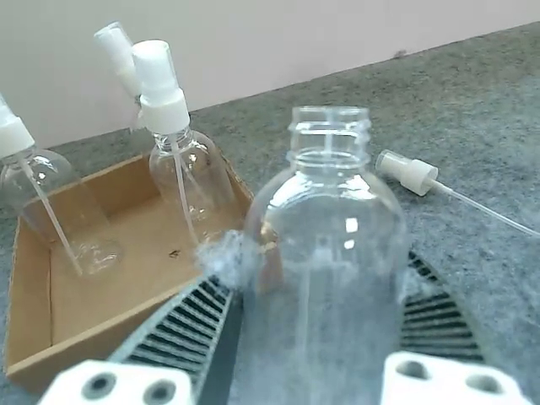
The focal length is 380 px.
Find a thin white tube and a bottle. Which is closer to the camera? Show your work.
Thin white tube: at (27, 169), depth ≈ 22.3 cm
Bottle: at (68, 218), depth ≈ 25.5 cm
Compare the depths: 22.3 < 25.5
Closer to the camera: thin white tube
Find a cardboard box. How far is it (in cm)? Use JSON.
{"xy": [68, 318], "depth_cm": 25.2}
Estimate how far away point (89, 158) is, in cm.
40.8
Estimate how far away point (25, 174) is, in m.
0.224
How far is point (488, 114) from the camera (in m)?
0.336
